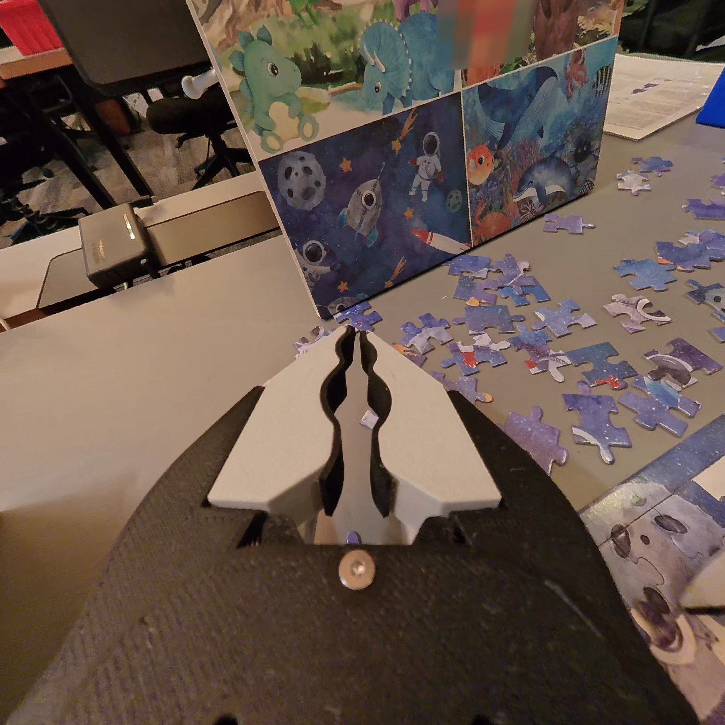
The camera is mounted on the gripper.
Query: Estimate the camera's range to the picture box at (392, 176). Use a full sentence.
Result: The picture box at (392, 176) appears at a camera distance of 0.21 metres.
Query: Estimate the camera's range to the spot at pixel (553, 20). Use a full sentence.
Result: The spot at pixel (553, 20) appears at a camera distance of 0.21 metres.
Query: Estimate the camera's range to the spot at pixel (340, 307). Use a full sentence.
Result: The spot at pixel (340, 307) appears at a camera distance of 0.24 metres.
